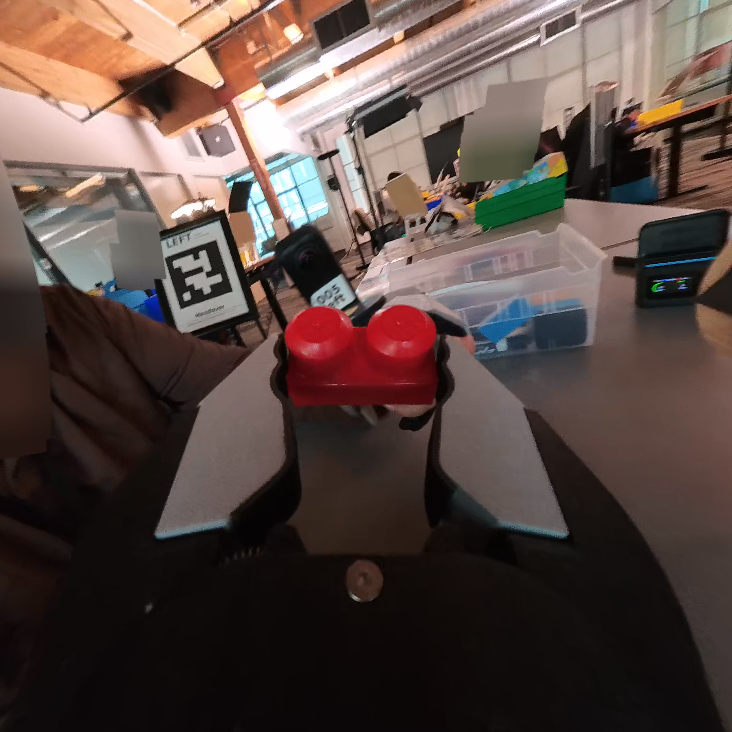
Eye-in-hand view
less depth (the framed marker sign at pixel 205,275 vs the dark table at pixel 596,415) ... the dark table
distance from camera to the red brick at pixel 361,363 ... 13 cm
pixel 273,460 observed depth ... 7 cm
